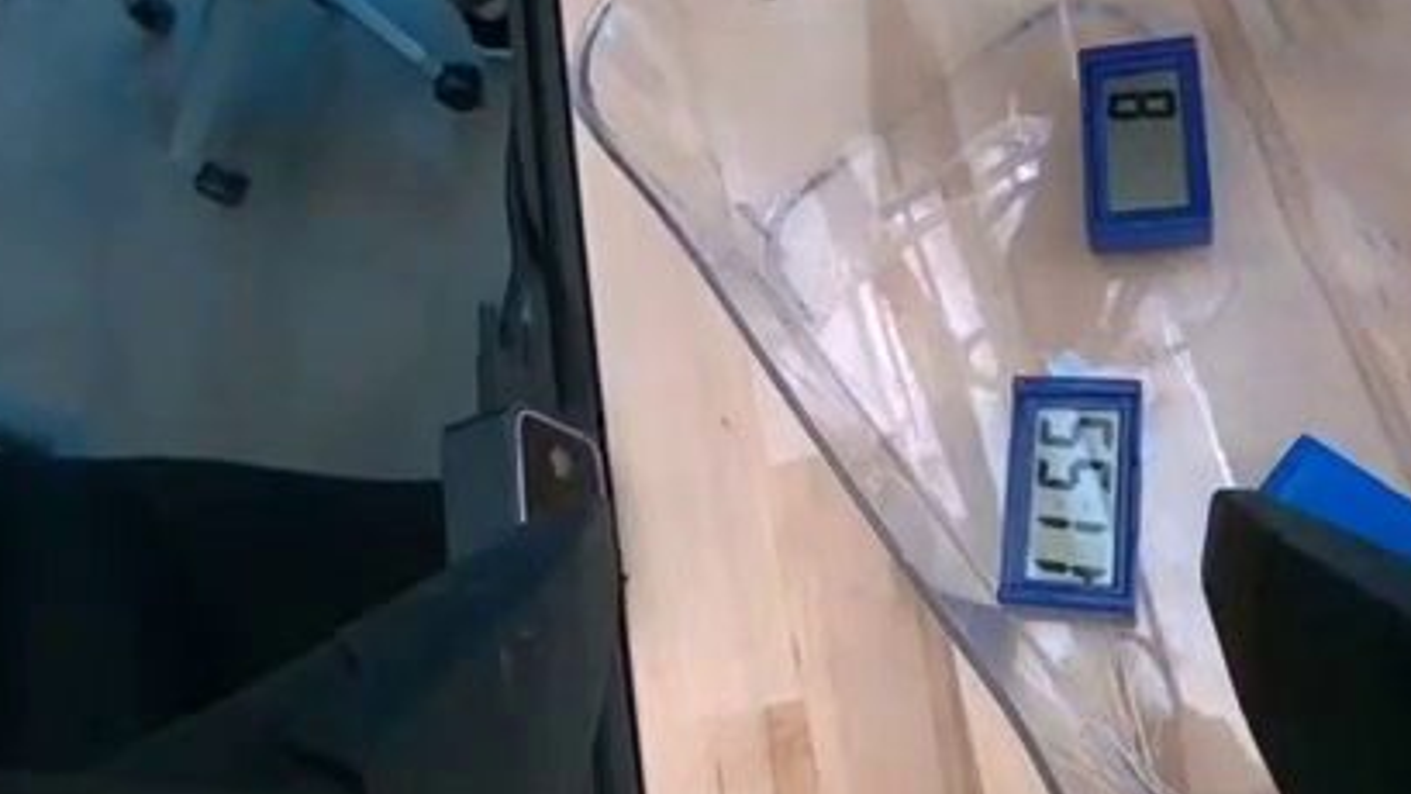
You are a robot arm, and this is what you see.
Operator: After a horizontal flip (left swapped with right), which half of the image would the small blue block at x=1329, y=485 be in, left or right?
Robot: left
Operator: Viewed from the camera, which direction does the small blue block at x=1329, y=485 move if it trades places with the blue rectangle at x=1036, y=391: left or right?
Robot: left
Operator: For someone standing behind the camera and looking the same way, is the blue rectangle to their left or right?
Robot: right
